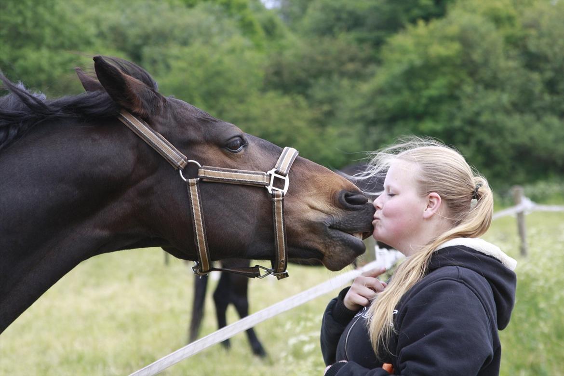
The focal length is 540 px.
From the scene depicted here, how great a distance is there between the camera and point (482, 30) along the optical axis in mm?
26672

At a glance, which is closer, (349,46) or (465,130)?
(465,130)

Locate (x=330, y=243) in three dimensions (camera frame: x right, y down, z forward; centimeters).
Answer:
(19, 21, 208)

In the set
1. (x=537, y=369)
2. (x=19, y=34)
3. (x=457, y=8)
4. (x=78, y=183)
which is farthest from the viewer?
(x=457, y=8)

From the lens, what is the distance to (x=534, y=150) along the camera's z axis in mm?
25156

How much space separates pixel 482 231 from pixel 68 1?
16432 millimetres

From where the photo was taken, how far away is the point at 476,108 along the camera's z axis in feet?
83.3

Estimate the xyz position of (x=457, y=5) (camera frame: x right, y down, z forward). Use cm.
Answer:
(1002, -1046, 3094)

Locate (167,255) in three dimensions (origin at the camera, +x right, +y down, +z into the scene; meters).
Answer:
(-2.00, 1.17, 9.43)

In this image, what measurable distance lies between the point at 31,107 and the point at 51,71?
1069 centimetres

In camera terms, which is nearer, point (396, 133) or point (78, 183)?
point (78, 183)

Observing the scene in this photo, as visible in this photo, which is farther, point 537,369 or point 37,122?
point 537,369

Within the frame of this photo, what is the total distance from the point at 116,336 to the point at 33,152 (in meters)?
4.44

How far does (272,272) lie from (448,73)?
1048 inches

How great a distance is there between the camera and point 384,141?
26.3m

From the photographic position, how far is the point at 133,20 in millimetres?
28312

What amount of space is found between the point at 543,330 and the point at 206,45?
25.2 m

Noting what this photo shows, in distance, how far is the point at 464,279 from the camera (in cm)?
156

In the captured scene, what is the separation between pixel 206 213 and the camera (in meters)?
2.00

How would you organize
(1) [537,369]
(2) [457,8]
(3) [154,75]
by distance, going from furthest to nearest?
1. (2) [457,8]
2. (3) [154,75]
3. (1) [537,369]

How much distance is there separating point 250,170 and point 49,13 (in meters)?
12.3

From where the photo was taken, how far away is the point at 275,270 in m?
2.12

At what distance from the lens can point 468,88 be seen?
1018 inches
